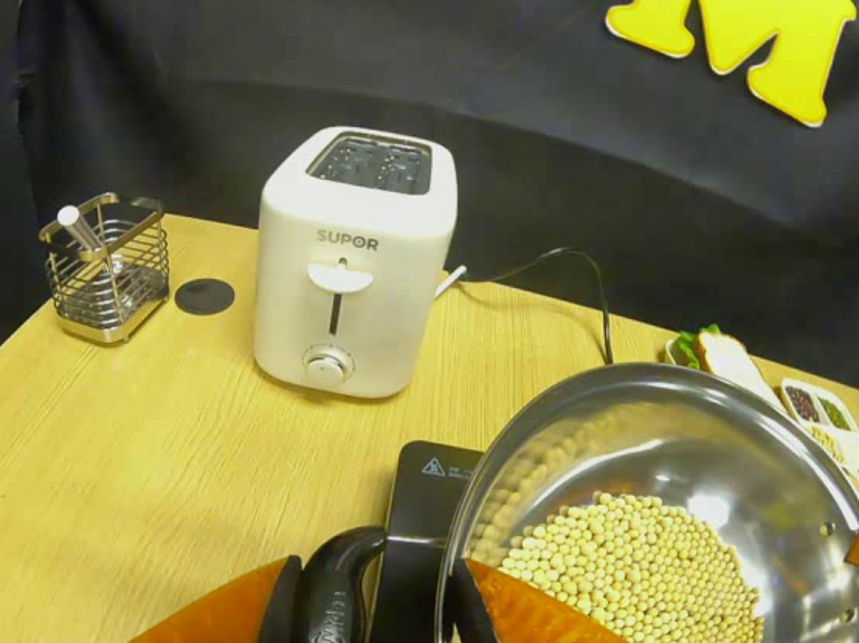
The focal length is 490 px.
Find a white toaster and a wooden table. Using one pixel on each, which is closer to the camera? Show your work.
White toaster: pixel (354, 261), depth ≈ 27.2 cm
Wooden table: pixel (70, 516), depth ≈ 22.5 cm
Comparison: 22.5 < 27.2
Answer: wooden table
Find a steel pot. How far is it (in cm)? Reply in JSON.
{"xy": [738, 470], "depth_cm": 23.2}
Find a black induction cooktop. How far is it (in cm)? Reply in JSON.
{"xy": [417, 508], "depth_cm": 23.6}
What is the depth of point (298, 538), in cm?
25.0
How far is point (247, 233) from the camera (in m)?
0.53
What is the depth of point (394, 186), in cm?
29.7
